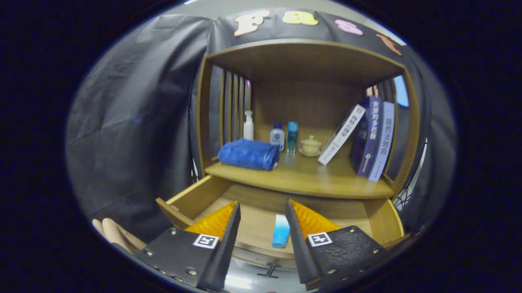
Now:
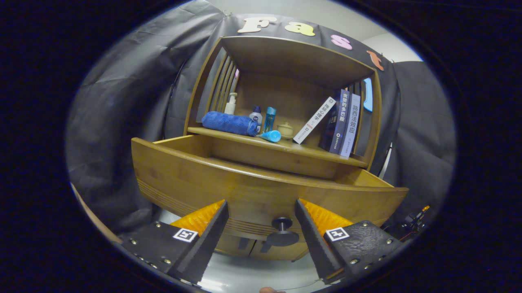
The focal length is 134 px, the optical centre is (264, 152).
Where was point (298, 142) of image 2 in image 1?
[324, 163]
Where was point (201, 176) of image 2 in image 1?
hidden
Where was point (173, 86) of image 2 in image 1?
[189, 108]
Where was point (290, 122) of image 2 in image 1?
[316, 134]
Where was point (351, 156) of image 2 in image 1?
[381, 178]
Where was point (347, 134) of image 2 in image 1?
[378, 155]
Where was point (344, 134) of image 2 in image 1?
[375, 154]
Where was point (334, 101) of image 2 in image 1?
[363, 111]
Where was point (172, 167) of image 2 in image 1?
hidden
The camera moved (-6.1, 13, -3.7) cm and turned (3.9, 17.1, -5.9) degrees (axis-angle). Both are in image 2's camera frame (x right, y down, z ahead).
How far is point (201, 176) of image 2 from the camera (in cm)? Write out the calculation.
Match in image 1: hidden, so can't triangulate
Depth by eye: about 14.2 cm
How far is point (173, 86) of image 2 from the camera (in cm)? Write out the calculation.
Match in image 1: (189, 108)
Lens distortion: too large to triangulate
Depth by eye: about 54.4 cm
